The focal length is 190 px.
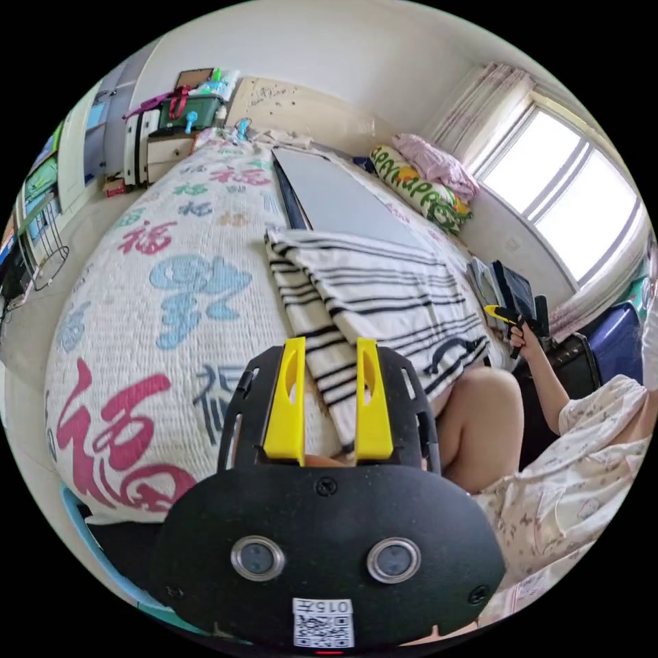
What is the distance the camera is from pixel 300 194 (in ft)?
1.887

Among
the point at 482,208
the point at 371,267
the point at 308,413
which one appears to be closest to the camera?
the point at 308,413

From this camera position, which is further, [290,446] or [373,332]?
[373,332]

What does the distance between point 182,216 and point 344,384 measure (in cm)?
54.6

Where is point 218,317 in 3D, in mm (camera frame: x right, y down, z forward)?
(-176, -27, 264)

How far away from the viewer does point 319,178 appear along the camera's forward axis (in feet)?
2.511

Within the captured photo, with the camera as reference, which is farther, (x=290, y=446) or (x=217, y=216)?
(x=217, y=216)

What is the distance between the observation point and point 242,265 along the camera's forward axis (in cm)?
34.0

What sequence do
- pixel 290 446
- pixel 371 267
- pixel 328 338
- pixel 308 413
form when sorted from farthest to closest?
pixel 371 267 → pixel 328 338 → pixel 308 413 → pixel 290 446

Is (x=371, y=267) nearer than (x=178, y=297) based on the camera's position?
No

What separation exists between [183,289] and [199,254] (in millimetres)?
99

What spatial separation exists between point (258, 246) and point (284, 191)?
36.8cm

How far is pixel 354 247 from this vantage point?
0.481 metres

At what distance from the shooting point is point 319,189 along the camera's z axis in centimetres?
66.7

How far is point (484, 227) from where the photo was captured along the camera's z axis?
137.5cm

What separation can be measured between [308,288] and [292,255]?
0.092 m

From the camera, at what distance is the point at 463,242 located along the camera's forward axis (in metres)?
1.628

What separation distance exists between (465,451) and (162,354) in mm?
615

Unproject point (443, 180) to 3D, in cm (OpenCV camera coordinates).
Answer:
(95.3, -133.5, 116.8)

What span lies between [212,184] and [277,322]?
2.066ft

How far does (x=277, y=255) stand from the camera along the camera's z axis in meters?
0.373

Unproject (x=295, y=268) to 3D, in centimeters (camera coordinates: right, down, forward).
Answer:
(-7.6, -13.5, 37.0)

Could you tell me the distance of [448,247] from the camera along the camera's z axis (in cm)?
114.0
